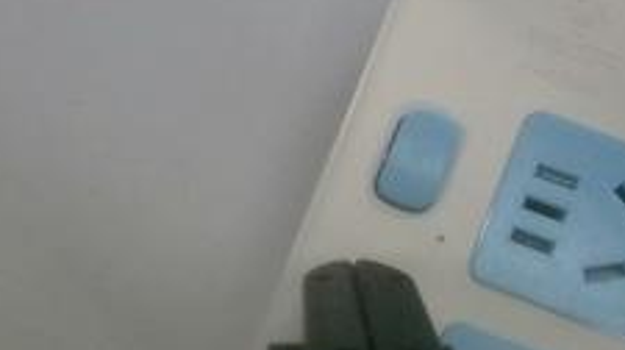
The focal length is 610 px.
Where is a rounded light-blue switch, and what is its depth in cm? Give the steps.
Location: (423, 143)
Endpoints: (399, 208), (436, 115)
Span in the image = sqrt((436 - 399)^2 + (208 - 115)^2) = 100 px
Real span ≈ 1.9 cm
Depth = focal length * real span / span in the image = 610 * 1.9 / 100 = 11.6 cm
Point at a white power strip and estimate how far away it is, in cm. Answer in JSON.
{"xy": [526, 179], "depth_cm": 11.3}
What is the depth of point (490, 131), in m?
0.11
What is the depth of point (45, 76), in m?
0.15
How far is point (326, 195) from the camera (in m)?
0.12
